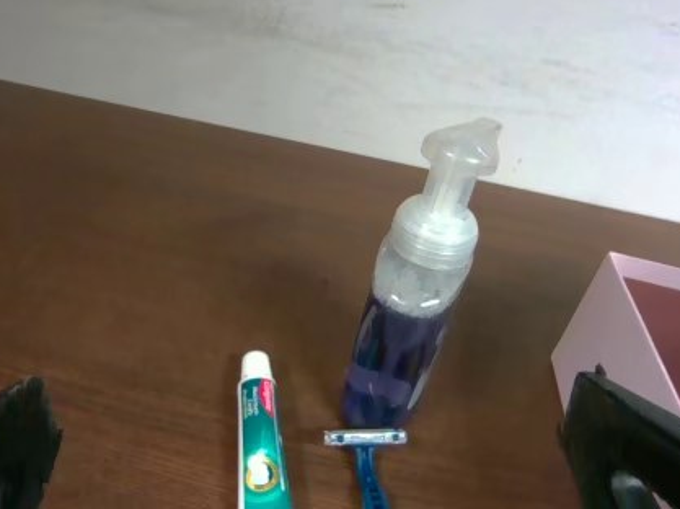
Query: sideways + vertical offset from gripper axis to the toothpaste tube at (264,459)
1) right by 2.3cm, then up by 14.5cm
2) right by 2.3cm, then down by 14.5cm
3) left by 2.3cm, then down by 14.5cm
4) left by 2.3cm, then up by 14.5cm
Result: 3) left by 2.3cm, then down by 14.5cm
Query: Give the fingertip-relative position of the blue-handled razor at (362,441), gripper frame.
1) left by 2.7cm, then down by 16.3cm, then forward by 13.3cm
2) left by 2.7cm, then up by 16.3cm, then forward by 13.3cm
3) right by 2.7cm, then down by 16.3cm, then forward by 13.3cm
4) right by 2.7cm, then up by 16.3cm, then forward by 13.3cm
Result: 3) right by 2.7cm, then down by 16.3cm, then forward by 13.3cm
